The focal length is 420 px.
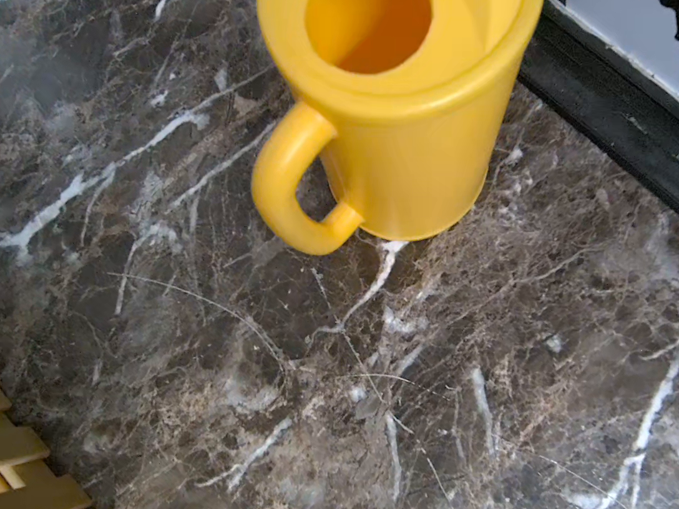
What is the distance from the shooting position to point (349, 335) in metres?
0.236

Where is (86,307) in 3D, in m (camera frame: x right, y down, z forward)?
(-0.149, 0.031, 0.268)

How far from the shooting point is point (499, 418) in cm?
20.9

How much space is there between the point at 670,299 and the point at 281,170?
0.214 metres

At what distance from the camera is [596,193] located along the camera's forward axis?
231mm

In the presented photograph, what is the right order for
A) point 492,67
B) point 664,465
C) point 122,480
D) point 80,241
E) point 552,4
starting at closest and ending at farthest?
point 492,67
point 664,465
point 122,480
point 80,241
point 552,4

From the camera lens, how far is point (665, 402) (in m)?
0.197

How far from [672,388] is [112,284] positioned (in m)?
0.323

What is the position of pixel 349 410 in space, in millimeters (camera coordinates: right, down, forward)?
(6, 81, 225)

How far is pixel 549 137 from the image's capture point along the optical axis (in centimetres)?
24.5

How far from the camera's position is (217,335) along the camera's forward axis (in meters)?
0.249

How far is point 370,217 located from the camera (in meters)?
0.221

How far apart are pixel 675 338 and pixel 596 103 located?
140 millimetres

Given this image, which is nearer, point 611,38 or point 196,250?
point 196,250

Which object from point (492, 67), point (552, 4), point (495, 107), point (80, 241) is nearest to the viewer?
point (492, 67)

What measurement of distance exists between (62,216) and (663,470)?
0.373 metres

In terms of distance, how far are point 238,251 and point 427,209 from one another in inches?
4.65

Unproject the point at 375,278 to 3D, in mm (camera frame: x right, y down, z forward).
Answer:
(22, 14, 242)

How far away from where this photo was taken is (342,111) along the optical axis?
0.457 feet

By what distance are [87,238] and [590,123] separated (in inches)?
12.41

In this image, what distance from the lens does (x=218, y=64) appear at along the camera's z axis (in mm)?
297

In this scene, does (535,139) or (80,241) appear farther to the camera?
(80,241)
